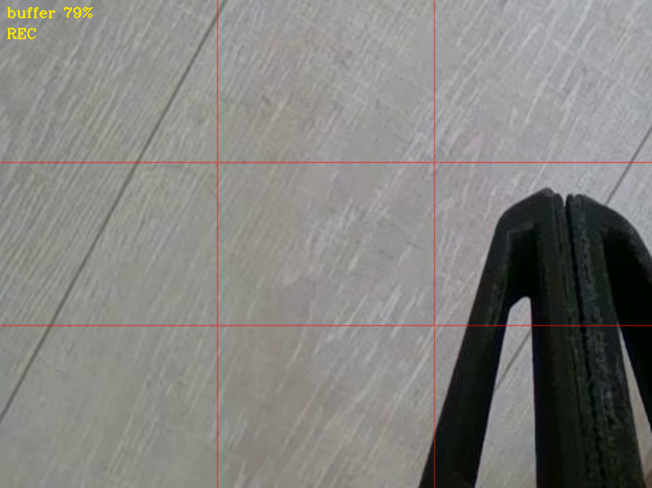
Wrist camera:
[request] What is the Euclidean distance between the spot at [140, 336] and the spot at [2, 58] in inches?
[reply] 5.6 in
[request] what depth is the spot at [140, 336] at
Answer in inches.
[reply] 18.3 in
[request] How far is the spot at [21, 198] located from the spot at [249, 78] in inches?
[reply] 4.8 in
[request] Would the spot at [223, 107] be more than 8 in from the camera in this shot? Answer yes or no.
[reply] yes
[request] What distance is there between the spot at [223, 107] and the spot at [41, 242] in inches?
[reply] 4.2 in
